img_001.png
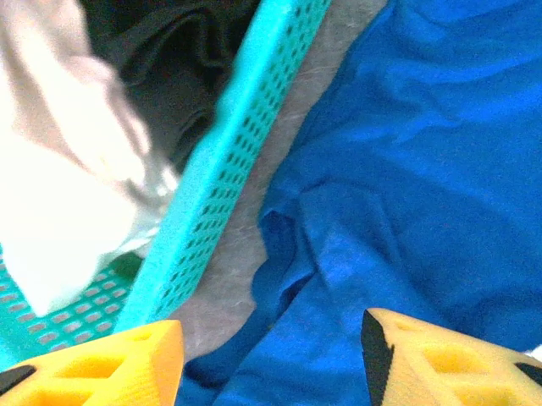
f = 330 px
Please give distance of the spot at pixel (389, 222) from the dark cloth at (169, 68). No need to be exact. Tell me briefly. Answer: Close to 0.15 metres.
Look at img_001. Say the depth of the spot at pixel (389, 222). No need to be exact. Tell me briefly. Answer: Depth: 0.20 metres.
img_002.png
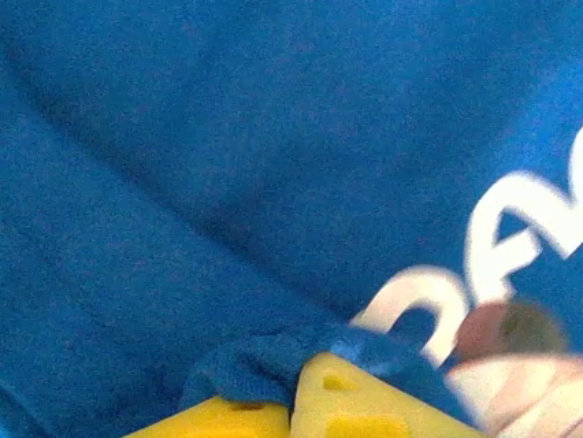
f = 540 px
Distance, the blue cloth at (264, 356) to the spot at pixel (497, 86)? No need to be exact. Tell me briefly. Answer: Looks like 0.08 metres.
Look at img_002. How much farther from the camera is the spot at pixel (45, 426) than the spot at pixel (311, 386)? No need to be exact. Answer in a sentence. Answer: The spot at pixel (45, 426) is 0.03 metres farther back.
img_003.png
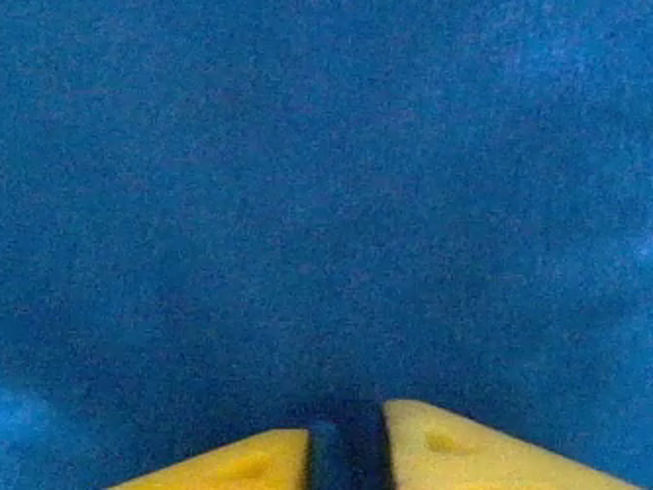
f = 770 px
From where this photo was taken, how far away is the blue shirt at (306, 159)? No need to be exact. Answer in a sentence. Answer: The blue shirt at (306, 159) sits about 0.10 metres away.
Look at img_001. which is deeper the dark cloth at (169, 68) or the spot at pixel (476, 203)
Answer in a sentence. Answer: It would be the spot at pixel (476, 203).
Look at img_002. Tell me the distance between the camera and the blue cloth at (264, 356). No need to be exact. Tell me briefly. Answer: About 0.09 metres from the camera.
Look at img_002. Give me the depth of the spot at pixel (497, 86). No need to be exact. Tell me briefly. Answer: Roughly 0.12 metres from the viewpoint.
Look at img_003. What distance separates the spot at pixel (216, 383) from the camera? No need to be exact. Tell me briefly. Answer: Roughly 0.10 metres from the viewpoint.
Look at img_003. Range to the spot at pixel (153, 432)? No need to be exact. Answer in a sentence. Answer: I'd estimate 0.11 metres.
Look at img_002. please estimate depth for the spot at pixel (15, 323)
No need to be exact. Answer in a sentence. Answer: Its depth is about 0.11 metres.
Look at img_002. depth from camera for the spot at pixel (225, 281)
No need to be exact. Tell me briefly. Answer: About 0.12 metres.
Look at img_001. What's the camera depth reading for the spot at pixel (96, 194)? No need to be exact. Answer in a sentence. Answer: It's roughly 0.14 metres from the lens.
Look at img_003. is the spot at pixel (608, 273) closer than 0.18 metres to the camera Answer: yes
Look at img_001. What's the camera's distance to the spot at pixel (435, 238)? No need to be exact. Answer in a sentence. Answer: That's 0.19 metres.
